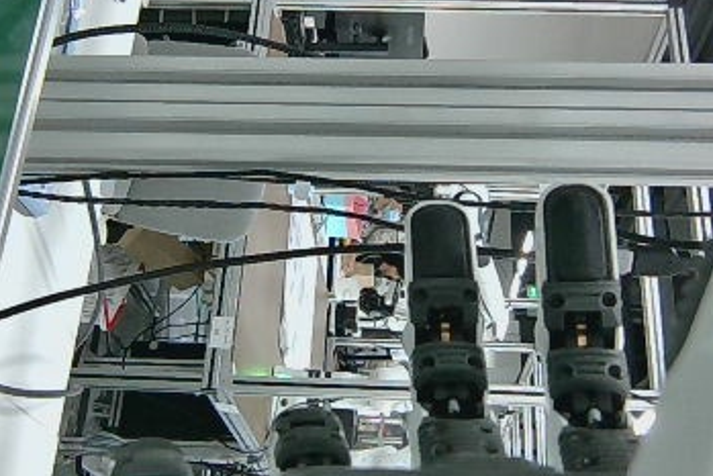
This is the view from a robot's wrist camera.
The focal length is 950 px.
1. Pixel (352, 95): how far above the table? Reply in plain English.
Relative to the table, the height of pixel (352, 95) is 12 cm.
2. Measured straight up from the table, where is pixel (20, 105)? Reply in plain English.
Pixel (20, 105) is 0 cm above the table.
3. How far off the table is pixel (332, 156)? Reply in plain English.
Pixel (332, 156) is 11 cm above the table.
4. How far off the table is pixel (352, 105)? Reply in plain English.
Measured up from the table, pixel (352, 105) is at 12 cm.
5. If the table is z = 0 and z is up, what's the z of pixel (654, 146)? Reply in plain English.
Measured up from the table, pixel (654, 146) is at 27 cm.
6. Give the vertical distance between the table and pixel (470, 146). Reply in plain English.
Pixel (470, 146) is 18 cm above the table.
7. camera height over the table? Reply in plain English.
The lens's height over the table is 13 cm.
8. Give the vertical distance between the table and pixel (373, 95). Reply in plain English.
Measured up from the table, pixel (373, 95) is at 13 cm.
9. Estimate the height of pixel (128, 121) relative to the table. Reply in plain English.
Relative to the table, the height of pixel (128, 121) is 0 cm.
